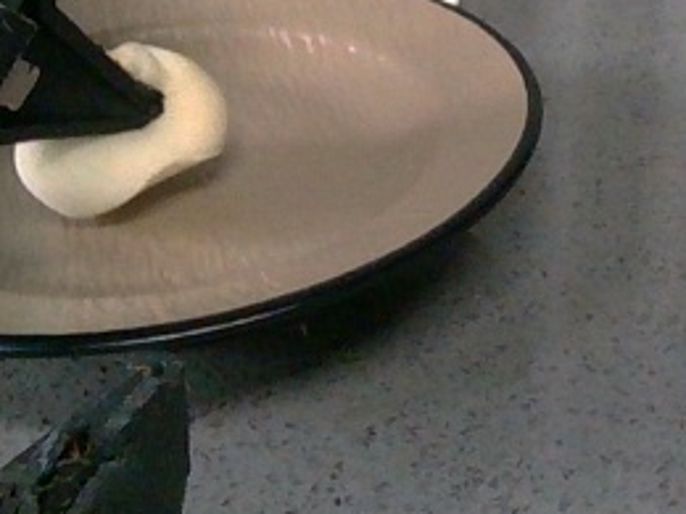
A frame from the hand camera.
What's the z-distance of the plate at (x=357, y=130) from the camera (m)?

0.348 metres

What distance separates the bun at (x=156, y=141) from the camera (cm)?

32.3 centimetres

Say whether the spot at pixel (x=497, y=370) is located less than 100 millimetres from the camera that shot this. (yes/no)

no

